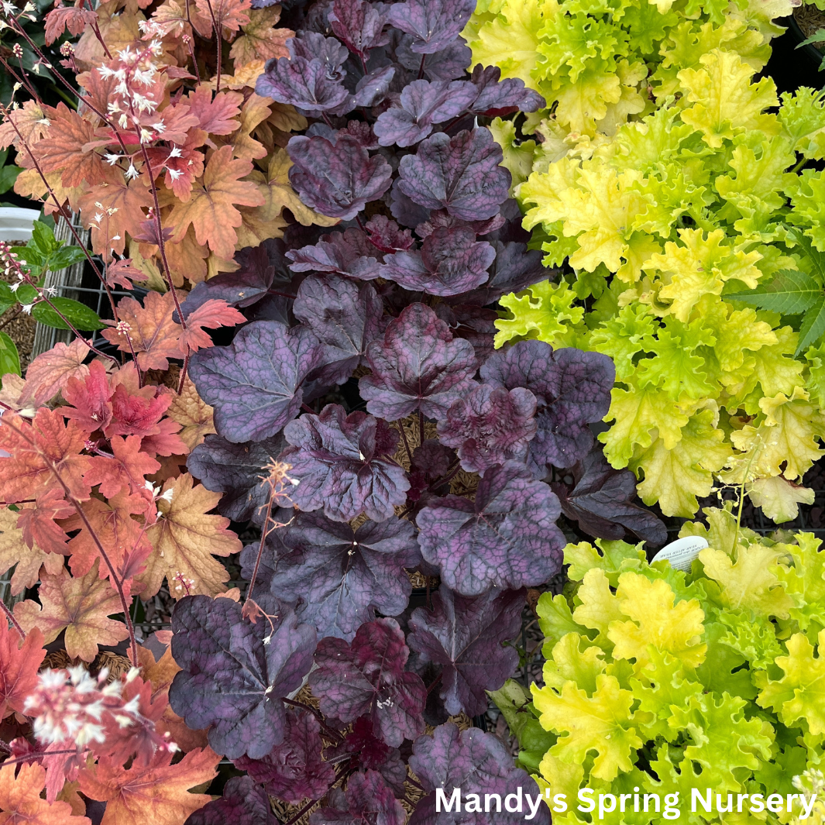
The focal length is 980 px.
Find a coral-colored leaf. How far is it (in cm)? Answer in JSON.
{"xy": [189, 541], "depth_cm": 61.4}
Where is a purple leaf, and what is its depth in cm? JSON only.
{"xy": [237, 673], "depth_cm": 54.8}
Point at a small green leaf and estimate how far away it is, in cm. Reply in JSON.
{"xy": [70, 313], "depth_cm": 70.6}
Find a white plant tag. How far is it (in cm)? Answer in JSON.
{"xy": [682, 552], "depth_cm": 60.0}
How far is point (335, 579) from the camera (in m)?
0.579
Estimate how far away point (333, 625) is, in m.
0.569
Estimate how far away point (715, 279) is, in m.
0.619
